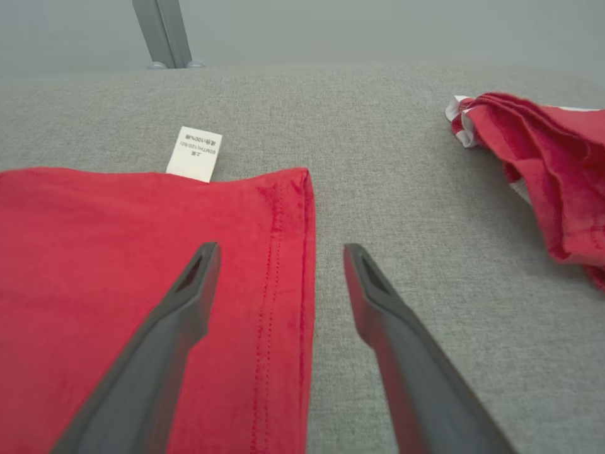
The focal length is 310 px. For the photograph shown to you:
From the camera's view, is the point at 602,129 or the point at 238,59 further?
the point at 238,59

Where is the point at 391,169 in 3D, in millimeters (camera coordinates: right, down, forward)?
(56, -36, 204)

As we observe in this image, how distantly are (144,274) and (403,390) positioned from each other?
0.409ft

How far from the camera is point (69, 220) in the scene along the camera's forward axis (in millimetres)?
156

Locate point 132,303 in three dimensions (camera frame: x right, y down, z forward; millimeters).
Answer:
(-77, 35, 135)

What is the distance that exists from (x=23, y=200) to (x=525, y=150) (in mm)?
271

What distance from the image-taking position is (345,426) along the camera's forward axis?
121 millimetres

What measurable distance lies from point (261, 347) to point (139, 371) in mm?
76

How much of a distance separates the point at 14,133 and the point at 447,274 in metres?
0.310

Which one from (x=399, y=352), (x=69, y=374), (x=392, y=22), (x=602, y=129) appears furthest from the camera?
(x=392, y=22)

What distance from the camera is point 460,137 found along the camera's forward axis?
0.733ft

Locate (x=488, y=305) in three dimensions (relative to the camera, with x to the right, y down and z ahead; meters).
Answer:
(0.086, 0.037, 0.154)

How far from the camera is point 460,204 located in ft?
0.622

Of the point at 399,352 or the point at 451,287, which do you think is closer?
the point at 399,352

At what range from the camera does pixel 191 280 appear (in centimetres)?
8.8

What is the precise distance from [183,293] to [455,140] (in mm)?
214

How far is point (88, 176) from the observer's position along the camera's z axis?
0.173 m

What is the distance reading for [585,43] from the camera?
1.925ft

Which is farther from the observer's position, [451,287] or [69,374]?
[451,287]

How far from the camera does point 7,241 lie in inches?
5.75

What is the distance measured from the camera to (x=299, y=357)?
0.431 feet

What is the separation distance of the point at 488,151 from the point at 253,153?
15.7 centimetres

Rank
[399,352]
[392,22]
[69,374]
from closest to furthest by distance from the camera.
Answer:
[399,352]
[69,374]
[392,22]
